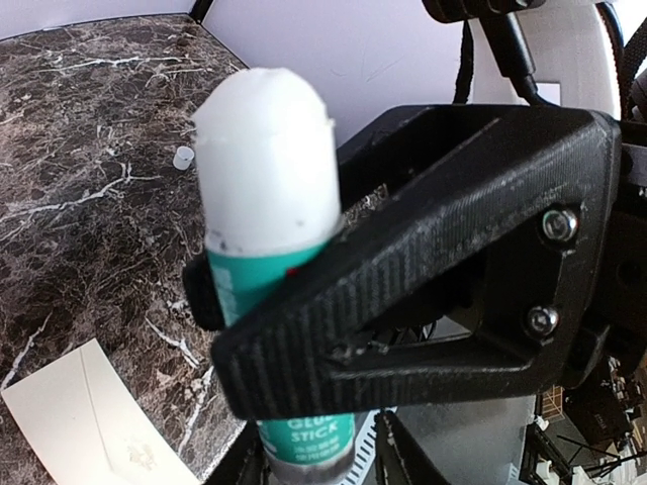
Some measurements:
**Question:** distance from the cream envelope at (x=82, y=405) to the glue stick at (x=268, y=202)? Tell me briefly.
**Answer:** Around 306 mm, point to point.

**Question:** What is the depth separation between the glue stick at (x=268, y=202) and the cream envelope at (x=82, y=405), the farther of the two? Answer in a sentence.
**Answer:** The cream envelope at (x=82, y=405) is 185 mm farther back.

**Question:** Not the pixel distance, the real one: how far is pixel (x=487, y=426) from the small white cap at (x=183, y=156)? Tell me briefly.
**Answer:** ~668 mm

**Question:** Find the distance between pixel (x=57, y=287) and the camera. Answer in a sentence.
**Answer:** It's about 270 mm away.

**Question:** depth of the dark marble tabletop at (x=82, y=152)
Tell me briefly.
**Answer:** 352 mm from the camera.

**Question:** Pixel (x=409, y=57) — depth? Answer in a sentence.
**Answer:** It's roughly 575 mm from the lens.

**Question:** What's the length of the vector from pixel (x=343, y=118) to the dark marble tabletop at (x=82, y=152)? Answer in a sentence.
**Answer:** The distance is about 518 mm.

**Question:** Kindly provide the distance between pixel (x=409, y=57) and pixel (x=355, y=54). Tell me briefly.
**Answer:** 112 mm or so.

